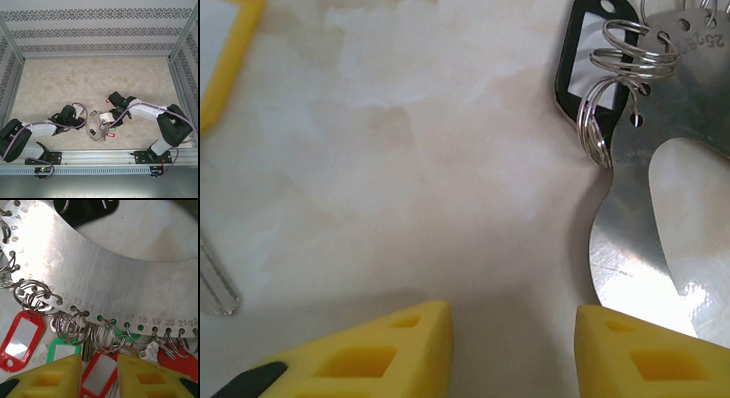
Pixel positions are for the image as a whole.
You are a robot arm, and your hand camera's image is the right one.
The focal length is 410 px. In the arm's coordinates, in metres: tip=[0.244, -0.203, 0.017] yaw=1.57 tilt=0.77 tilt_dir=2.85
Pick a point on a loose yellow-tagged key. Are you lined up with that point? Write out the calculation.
Loose yellow-tagged key: pixel (214, 33)
Spot straight below the gripper: (506, 321)
Error right in the image ~ -0.073 m
Error up in the image ~ 0.066 m
Image right, in the arm's axes = (cos(yaw), sin(yaw)) = (cos(1.57), sin(1.57)) = (0.001, 1.000)
Image up, in the arm's axes = (-sin(yaw), cos(yaw)) = (-1.000, 0.001)
Move = error right * image right + error up * image up = -0.073 * (0.001, 1.000) + 0.066 * (-1.000, 0.001) = (-0.066, -0.073) m
New position = tip + move = (0.244, -0.203) + (-0.066, -0.073) = (0.178, -0.276) m
Distance to move = sqrt((-0.066)**2 + (-0.073)**2) = 0.098 m
Lined up (within 0.02 m)? 0.098 >= 0.02, so no
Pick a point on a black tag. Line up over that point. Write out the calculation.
Black tag: pixel (587, 47)
Spot straight below the gripper: (506, 321)
Error right in the image ~ 0.024 m
Error up in the image ~ 0.077 m
Image right, in the arm's axes = (cos(yaw), sin(yaw)) = (cos(1.57), sin(1.57)) = (0.001, 1.000)
Image up, in the arm's axes = (-sin(yaw), cos(yaw)) = (-1.000, 0.001)
Move = error right * image right + error up * image up = 0.024 * (0.001, 1.000) + 0.077 * (-1.000, 0.001) = (-0.077, 0.024) m
New position = tip + move = (0.244, -0.203) + (-0.077, 0.024) = (0.167, -0.179) m
Distance to move = sqrt((-0.077)**2 + 0.024**2) = 0.081 m
Lined up before moving (within 0.02 m)? 0.081 >= 0.02, so no
